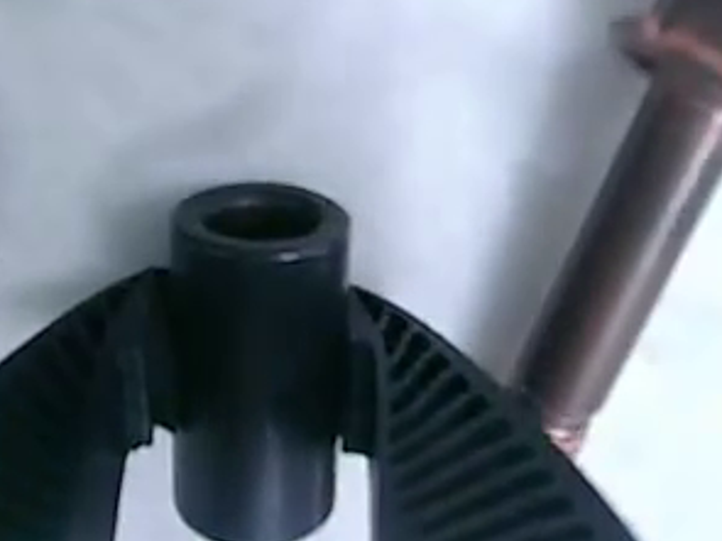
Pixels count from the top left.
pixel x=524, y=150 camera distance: 0.117 m
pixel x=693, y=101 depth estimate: 0.106 m
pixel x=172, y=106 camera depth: 0.114 m
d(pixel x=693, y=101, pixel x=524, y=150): 0.018 m
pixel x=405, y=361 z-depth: 0.118 m
